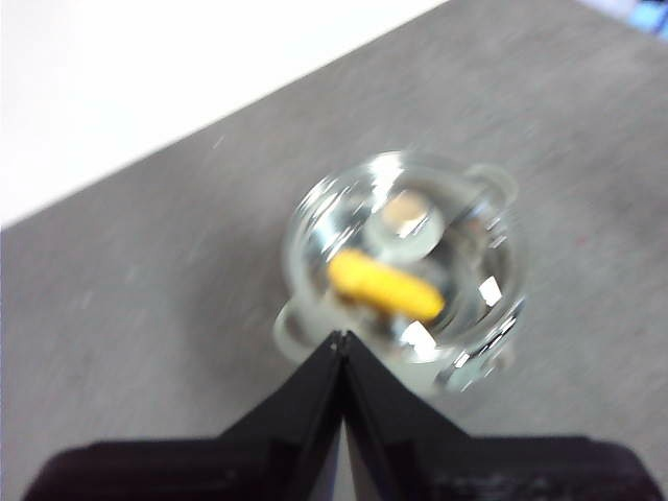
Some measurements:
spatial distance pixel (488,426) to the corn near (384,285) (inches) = 7.4
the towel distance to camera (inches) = No towel visible
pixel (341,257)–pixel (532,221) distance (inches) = 11.2
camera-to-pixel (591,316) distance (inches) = 22.4
